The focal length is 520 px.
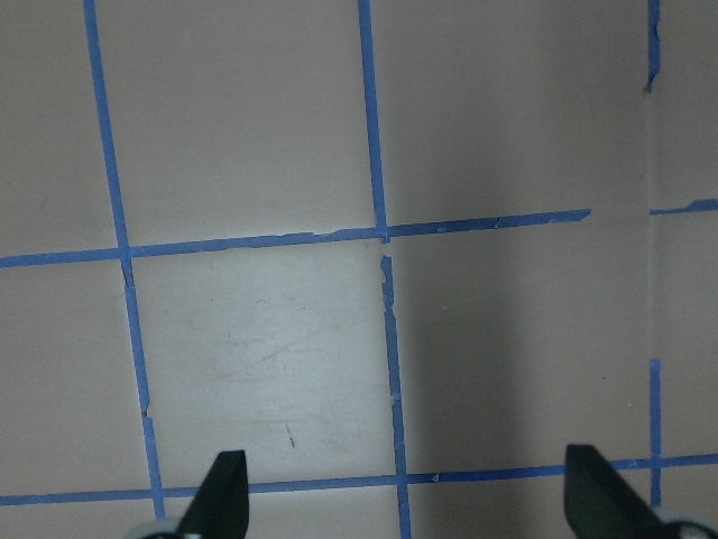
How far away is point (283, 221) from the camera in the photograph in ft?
1.56

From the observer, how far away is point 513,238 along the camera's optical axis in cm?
47.0

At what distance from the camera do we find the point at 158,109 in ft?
1.53

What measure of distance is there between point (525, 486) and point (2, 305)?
0.53 metres

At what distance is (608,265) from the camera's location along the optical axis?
47.1 centimetres

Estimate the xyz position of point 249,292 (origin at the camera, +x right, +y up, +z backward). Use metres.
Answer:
(-0.107, -0.022, -0.485)

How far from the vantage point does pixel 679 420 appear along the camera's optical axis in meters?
0.49

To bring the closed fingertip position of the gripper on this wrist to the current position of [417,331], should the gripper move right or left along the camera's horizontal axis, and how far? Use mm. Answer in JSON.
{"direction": "right", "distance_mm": 38}

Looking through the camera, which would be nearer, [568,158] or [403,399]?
[568,158]

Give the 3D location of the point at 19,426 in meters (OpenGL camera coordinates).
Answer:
(-0.340, -0.155, -0.510)

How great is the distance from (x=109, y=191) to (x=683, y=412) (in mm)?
573

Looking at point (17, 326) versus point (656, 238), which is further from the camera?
point (17, 326)

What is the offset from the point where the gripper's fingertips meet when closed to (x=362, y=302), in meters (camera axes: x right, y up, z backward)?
(-0.013, 0.027, -0.322)

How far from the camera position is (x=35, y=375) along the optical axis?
1.648 feet

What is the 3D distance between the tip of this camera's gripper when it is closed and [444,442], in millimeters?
360

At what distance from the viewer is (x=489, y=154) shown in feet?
1.51

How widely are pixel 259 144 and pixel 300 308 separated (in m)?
0.15

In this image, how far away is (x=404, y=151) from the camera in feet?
1.52

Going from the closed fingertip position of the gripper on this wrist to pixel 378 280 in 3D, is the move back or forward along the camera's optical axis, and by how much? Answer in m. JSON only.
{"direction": "forward", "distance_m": 0.319}

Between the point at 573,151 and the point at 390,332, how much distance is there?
23.1cm

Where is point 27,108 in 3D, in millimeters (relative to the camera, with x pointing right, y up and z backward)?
(-306, 146, -469)

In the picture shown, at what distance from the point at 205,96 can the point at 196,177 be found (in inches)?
2.87

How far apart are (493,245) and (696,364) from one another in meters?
0.22

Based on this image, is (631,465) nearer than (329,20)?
No

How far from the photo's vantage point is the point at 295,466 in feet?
1.66
